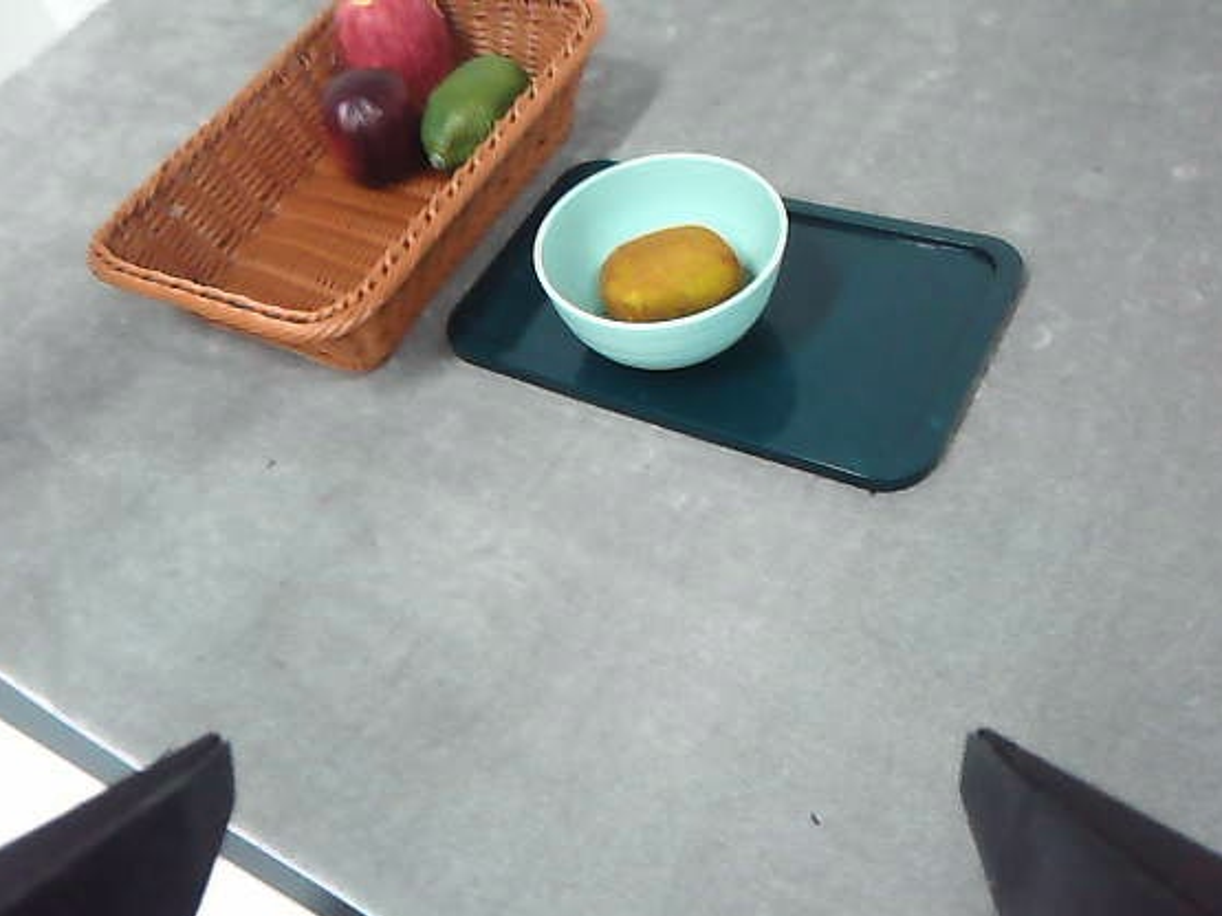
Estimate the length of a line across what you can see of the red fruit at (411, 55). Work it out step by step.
Physical size ~ 6.8 cm
Opposite edges: (340, 55), (452, 55)
Apparent size = 452 - 340 = 112 px
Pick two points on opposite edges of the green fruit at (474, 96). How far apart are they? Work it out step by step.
Physical size ~ 7.2 cm
Opposite edges: (426, 151), (507, 59)
Apparent size = sqrt((507 - 426)**2 + (151 - 59)**2) = 123 px
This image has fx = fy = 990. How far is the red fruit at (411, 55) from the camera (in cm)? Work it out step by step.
Distance = focal length * physical size / apparent size = 990 * 6.8 / 112 = 60.1 cm
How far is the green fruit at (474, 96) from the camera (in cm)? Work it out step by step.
Distance = focal length * physical size / apparent size = 990 * 7.2 / 123 = 58.0 cm
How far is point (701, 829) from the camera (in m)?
0.37
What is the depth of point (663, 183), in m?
0.50
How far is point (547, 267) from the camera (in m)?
0.47
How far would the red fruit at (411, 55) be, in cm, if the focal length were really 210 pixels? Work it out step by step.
Distance = focal length * physical size / apparent size = 210 * 6.8 / 112 = 12.8 cm
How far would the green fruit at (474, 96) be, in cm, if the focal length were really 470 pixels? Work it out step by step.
Distance = focal length * physical size / apparent size = 470 * 7.2 / 123 = 27.5 cm
